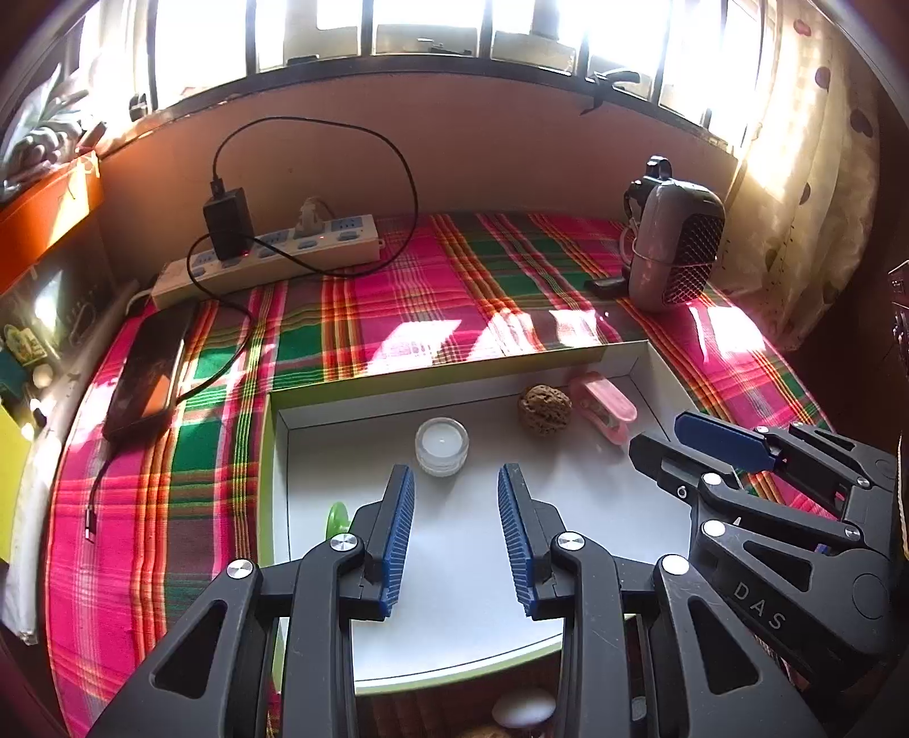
Question: Pretend the robot grabs the power strip and brings it to the brown walnut. Does the gripper carry it left or right in the frame?
Answer: right

Question: In the camera image, is the small heater up or down from the pink case at (604, 405)?
Answer: up

Question: Relative to where the power strip is, is the green disc farther from the lens or closer to it?
Answer: closer

Question: For reaching the power strip, does the brown walnut go up or down in the picture?
Answer: up

Question: is the green disc down or up from the small heater in the frame
Answer: down

